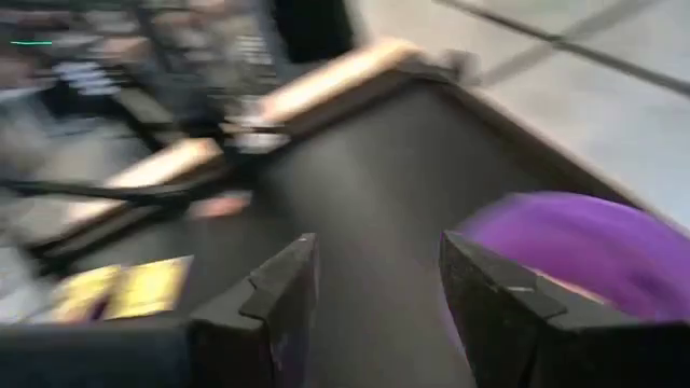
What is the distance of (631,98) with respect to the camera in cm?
146.9

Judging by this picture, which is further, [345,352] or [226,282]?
[226,282]

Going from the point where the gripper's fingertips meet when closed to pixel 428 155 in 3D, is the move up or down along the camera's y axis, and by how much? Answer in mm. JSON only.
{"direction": "up", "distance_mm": 68}

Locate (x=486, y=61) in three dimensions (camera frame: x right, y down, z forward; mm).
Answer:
(807, -733, 1966)

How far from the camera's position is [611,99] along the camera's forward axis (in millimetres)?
1496

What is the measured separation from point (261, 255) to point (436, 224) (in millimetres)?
226

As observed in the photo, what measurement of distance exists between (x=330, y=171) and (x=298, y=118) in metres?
0.158

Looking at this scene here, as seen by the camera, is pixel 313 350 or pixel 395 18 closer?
pixel 313 350

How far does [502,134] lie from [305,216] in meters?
0.285

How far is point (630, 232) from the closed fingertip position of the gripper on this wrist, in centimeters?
23.5

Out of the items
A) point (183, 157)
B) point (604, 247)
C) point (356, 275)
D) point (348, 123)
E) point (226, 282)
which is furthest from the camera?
point (183, 157)

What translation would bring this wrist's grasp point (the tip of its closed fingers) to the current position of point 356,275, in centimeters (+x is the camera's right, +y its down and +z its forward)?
(0.4, 7.6, 28.7)

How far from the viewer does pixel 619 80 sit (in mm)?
1558

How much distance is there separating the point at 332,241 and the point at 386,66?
14.38 inches

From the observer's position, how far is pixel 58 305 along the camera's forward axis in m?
0.505

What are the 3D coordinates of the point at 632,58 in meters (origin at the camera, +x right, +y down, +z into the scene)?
(1.348, -0.622, 1.621)

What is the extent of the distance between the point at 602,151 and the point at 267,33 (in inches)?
65.48

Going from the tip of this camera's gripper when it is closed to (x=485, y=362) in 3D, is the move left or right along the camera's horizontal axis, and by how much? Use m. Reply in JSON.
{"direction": "right", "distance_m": 0.022}

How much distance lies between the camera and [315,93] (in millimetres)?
661

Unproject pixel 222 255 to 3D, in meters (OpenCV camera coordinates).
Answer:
(-0.166, 0.088, 0.482)

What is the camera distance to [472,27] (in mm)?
2261

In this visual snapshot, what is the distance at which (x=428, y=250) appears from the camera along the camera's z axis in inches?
15.28

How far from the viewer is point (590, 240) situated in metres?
0.266

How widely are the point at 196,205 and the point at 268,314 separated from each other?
1.841 feet

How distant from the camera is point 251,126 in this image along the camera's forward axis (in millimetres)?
582

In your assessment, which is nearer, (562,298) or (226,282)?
(562,298)

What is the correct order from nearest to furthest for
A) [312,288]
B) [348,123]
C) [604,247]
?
[312,288], [604,247], [348,123]
